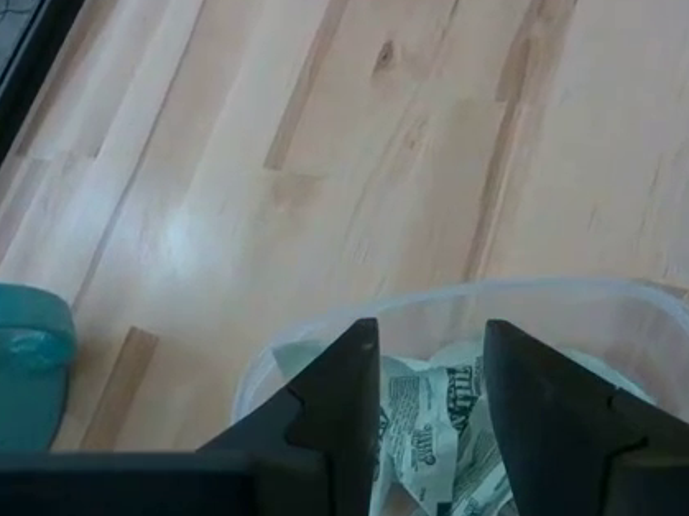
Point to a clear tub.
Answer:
[684,344]

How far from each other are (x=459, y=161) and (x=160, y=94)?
20.1 cm

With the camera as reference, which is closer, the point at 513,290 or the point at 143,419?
the point at 513,290

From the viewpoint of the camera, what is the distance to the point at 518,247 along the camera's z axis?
19.8 centimetres

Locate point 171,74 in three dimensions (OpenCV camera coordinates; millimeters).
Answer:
(-105, -112, 330)

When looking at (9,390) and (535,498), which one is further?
(9,390)

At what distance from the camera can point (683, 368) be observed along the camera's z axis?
161mm

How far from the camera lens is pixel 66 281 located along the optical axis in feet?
1.028

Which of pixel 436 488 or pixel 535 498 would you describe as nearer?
pixel 535 498

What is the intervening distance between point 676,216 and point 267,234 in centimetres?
17.2

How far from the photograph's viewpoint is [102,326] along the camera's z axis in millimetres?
289

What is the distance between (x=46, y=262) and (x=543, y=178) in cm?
28.4

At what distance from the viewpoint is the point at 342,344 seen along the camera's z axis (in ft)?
0.303

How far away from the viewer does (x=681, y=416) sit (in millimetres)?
158

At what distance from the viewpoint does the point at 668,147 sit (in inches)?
7.21

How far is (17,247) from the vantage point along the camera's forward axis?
34.6 centimetres

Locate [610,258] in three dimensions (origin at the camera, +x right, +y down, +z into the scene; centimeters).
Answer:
(9.4, 0.0, 18.2)

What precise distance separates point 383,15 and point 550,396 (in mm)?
241
